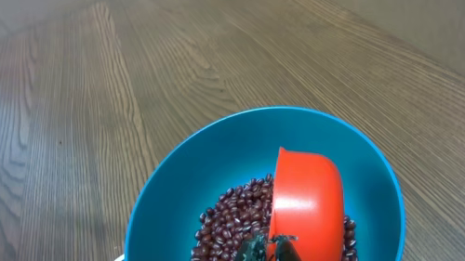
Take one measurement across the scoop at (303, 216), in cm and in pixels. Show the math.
Actual span ≈ 3.1 cm
Endpoints: (271, 214), (342, 220)
Span in the image = sqrt((342 - 271)^2 + (220 - 214)^2) = 71 px
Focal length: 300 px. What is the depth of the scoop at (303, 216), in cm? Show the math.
Depth = focal length * actual span / span in the image = 300 * 3.1 / 71 = 13.1 cm
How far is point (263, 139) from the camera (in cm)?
24.7
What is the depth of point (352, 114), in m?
0.355
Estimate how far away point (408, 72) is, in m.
0.385
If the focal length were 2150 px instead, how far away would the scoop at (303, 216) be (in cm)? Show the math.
Depth = focal length * actual span / span in the image = 2150 * 3.1 / 71 = 93.9 cm
